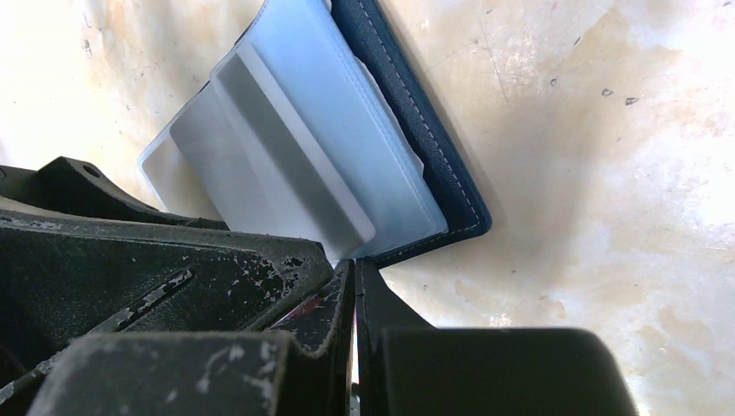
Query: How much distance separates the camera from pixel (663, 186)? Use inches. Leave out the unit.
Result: 3.7
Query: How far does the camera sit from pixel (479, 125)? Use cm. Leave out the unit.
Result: 11.2
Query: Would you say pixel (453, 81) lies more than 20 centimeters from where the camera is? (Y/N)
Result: N.
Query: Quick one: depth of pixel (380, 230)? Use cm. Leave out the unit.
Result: 14.1
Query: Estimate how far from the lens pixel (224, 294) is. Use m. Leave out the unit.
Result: 0.104
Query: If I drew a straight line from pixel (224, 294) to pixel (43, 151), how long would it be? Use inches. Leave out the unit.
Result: 11.5
